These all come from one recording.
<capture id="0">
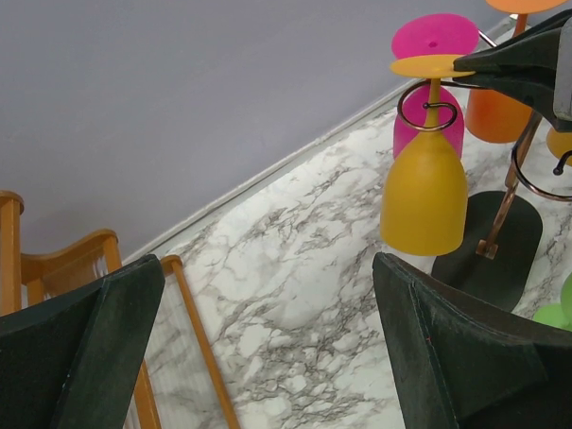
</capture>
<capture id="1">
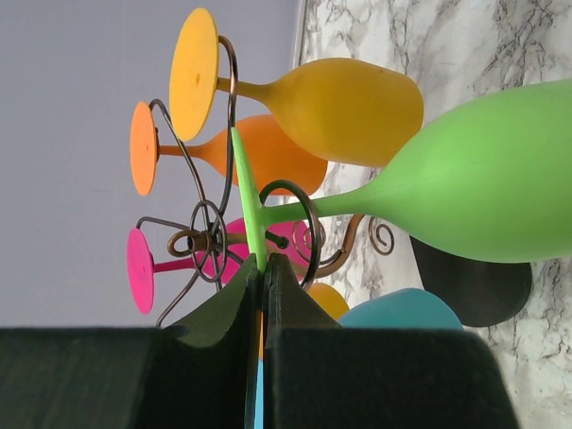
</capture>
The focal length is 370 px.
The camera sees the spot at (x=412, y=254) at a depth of 19.4 inches.
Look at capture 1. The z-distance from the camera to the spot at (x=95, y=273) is 23.0 inches.
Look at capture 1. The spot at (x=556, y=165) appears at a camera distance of 4.8 inches.
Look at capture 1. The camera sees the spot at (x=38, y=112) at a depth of 19.7 inches.
